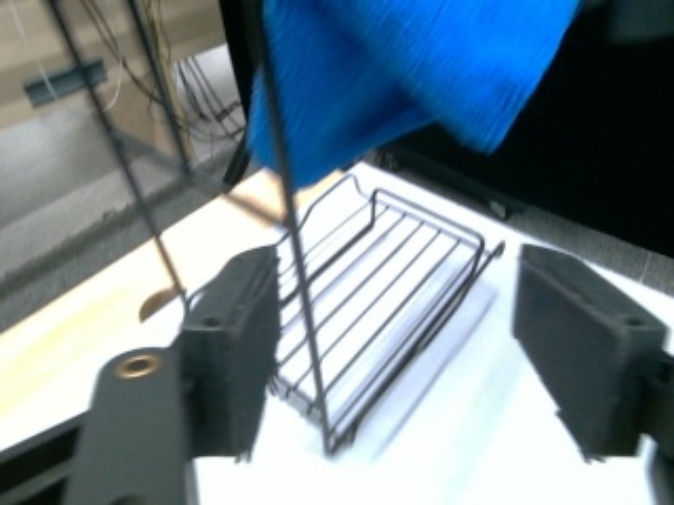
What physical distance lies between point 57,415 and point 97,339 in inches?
2.90

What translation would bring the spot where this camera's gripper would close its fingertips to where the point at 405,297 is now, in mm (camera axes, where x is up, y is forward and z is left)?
(-30, 262, -44)

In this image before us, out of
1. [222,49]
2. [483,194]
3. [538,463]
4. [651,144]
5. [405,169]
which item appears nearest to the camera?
[538,463]

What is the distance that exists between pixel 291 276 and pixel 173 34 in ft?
4.234

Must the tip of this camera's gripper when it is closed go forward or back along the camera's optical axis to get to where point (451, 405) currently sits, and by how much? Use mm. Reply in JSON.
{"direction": "forward", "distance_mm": 194}

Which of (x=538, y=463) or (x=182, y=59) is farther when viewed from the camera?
(x=182, y=59)

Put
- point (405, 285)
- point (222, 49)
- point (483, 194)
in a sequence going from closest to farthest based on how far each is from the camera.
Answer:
point (405, 285) < point (483, 194) < point (222, 49)

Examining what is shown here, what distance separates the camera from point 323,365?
13.04 inches

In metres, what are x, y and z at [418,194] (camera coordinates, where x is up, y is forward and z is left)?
(0.060, 0.473, -0.085)

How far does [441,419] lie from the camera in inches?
11.81

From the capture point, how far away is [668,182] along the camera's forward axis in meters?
1.019

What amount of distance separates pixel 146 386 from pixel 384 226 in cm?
38.2

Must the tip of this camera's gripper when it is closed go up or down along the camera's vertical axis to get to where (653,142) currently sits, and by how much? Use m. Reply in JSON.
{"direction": "up", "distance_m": 0.253}

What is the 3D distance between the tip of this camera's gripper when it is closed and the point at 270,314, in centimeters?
3.4

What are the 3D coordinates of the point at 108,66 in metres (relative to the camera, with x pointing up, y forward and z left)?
(0.517, 1.278, 0.632)

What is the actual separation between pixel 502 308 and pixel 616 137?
89.7cm

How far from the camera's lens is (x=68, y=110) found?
1.910m

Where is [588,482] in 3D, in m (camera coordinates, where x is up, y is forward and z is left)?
(-0.139, 0.269, -0.152)

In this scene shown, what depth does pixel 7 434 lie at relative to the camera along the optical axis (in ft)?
0.979

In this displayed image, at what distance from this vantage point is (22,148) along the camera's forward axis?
1.698 meters

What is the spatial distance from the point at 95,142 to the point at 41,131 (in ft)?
0.817

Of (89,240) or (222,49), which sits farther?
(222,49)

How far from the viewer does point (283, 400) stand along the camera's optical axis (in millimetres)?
312

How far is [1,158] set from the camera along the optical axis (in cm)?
165.1

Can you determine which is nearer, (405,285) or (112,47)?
(405,285)

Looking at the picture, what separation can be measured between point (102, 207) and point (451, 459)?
4.757 ft

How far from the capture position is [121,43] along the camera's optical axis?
1.270m
